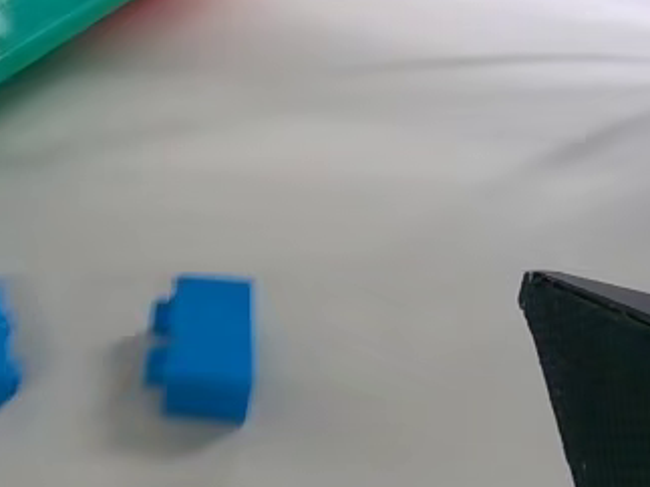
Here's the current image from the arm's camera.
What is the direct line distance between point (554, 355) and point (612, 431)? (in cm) Around 1.5 cm.
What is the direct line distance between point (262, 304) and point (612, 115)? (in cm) Around 19.4 cm.
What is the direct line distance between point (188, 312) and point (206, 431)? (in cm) Around 2.7 cm.
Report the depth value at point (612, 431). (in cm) Around 8.5 cm.
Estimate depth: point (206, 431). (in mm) Around 174 mm.
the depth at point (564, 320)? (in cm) Around 9.8 cm.
